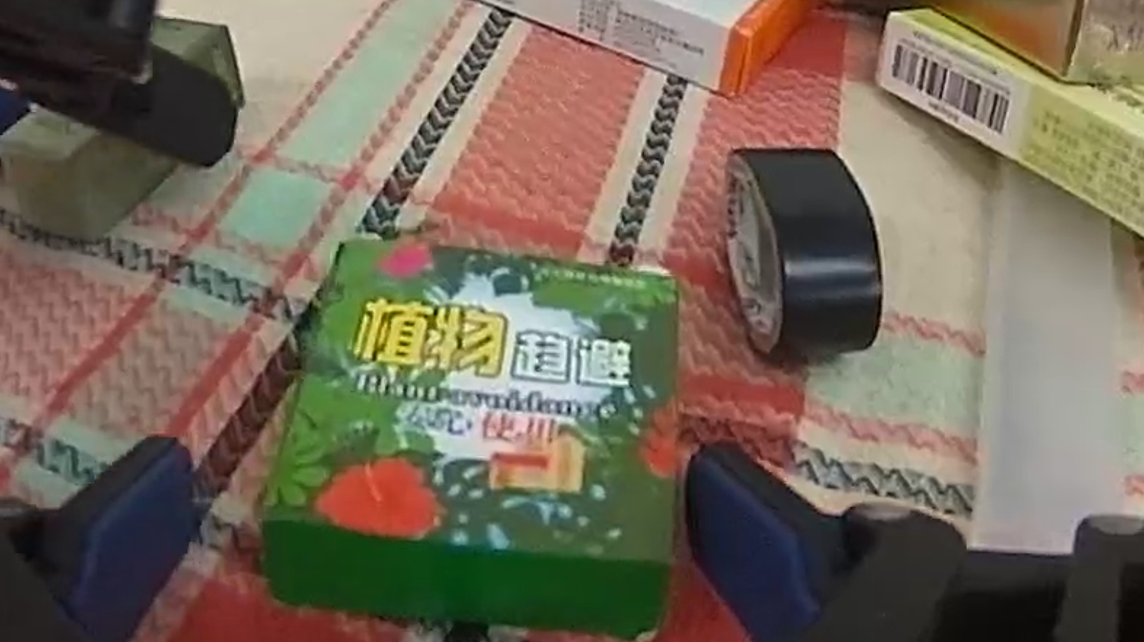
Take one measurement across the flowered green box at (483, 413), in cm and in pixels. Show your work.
Physical size ≈ 5.4 cm
Endpoints: (453, 624), (507, 251)
Apparent size = sqrt((507 - 453)^2 + (624 - 251)^2) = 377 px
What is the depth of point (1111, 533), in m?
0.080
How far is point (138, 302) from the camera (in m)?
0.211
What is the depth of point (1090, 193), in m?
0.201
